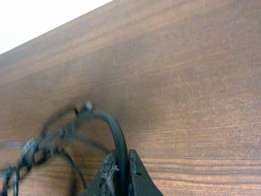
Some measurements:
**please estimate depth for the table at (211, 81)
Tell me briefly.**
Estimated at 10.6 inches.

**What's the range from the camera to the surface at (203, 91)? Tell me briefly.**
Somewhere near 10.5 inches.

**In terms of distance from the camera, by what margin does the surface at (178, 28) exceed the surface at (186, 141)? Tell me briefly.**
My estimate is 3.1 inches.

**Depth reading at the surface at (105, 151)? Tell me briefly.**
Roughly 11.8 inches from the viewpoint.

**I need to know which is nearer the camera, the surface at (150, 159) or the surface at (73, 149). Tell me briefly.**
The surface at (150, 159), by the look of it.

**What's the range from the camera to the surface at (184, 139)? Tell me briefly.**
10.0 inches.

